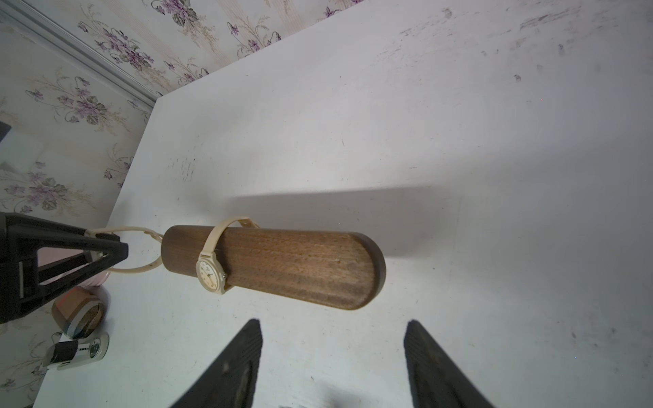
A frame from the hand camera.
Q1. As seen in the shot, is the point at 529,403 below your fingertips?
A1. yes

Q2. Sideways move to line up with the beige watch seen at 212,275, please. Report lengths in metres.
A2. 0.108 metres left

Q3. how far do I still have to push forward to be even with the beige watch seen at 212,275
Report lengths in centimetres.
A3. roughly 9.5 centimetres

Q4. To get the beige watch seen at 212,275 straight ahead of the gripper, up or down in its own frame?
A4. down

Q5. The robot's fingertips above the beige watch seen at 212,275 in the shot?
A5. no

